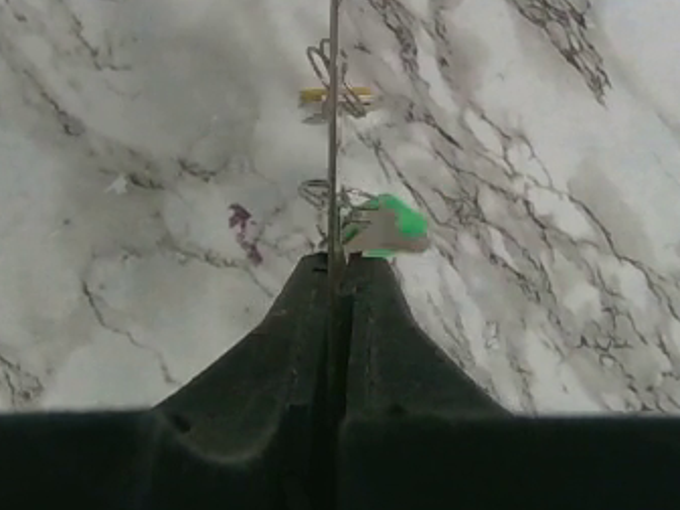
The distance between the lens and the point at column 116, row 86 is 0.30 meters.
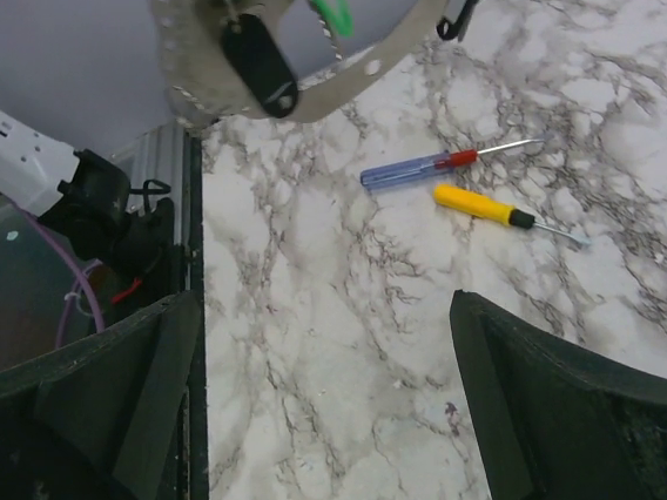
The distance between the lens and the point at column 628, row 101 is 0.44 meters.
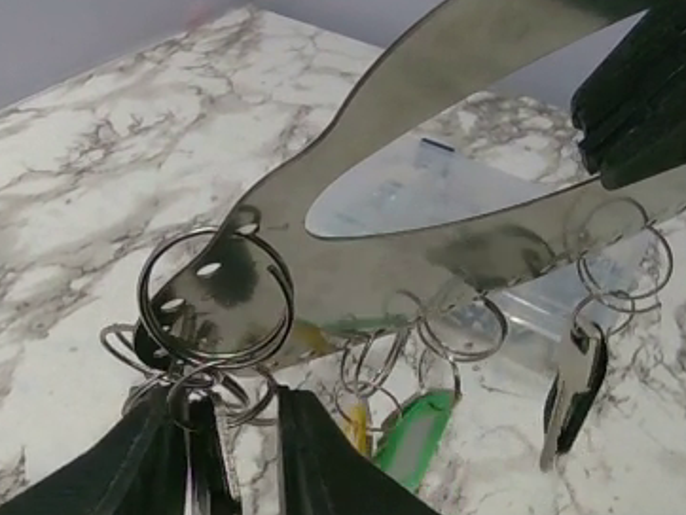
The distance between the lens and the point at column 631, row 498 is 0.39 meters.
